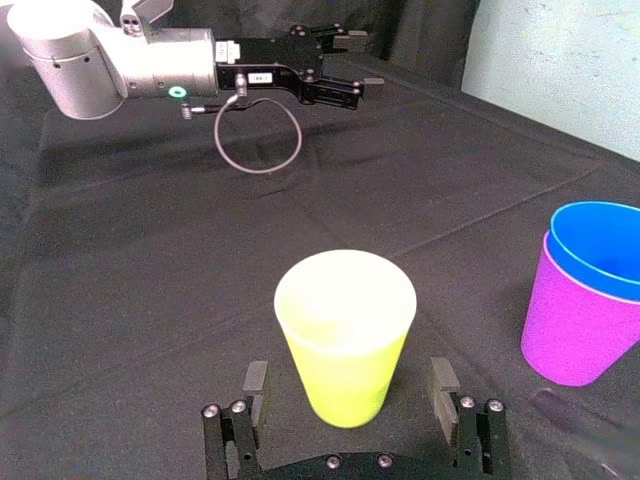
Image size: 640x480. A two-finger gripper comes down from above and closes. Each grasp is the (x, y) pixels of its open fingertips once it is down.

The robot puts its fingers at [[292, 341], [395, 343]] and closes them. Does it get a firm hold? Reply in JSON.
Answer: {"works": false, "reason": "too_narrow"}

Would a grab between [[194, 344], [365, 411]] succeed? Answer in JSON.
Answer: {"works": false, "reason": "slips"}

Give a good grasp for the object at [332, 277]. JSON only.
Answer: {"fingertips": [[260, 339], [429, 339]]}

